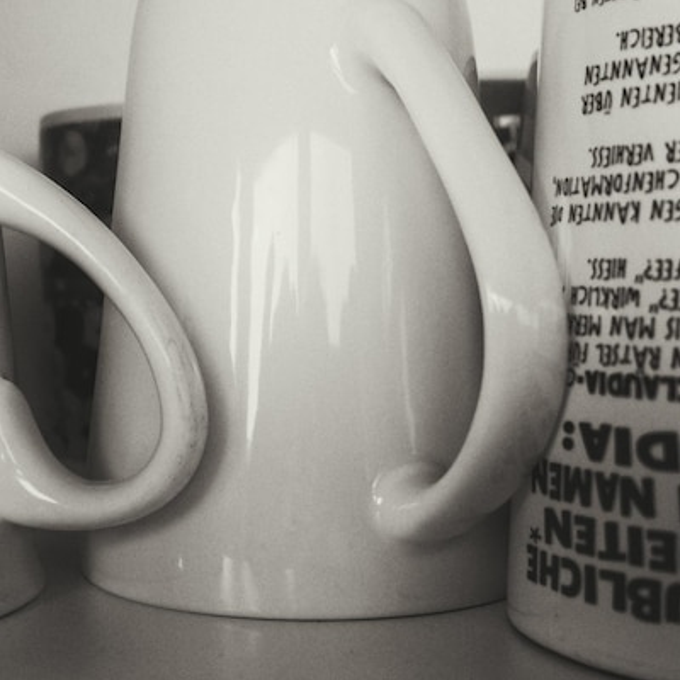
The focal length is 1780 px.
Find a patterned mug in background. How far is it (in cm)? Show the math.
Pixel: (63, 281)
Endpoints: (70, 464), (84, 107)
Size in the image = √((84 - 70)² + (464 - 107)²) = 357 px
Actual size ≈ 7.5 cm
Depth = focal length · actual size / size in the image = 1780 · 7.5 / 357 = 37.4 cm
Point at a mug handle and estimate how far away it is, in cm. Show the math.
Pixel: (497, 274)
Endpoints: (405, 4), (497, 509)
Size in the image = √((497 - 405)² + (509 - 4)²) = 513 px
Actual size ≈ 7.9 cm
Depth = focal length · actual size / size in the image = 1780 · 7.9 / 513 = 27.4 cm
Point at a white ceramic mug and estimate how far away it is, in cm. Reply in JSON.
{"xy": [325, 296], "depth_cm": 29.5}
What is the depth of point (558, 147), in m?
0.281
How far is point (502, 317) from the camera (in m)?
0.271
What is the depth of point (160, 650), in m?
0.283
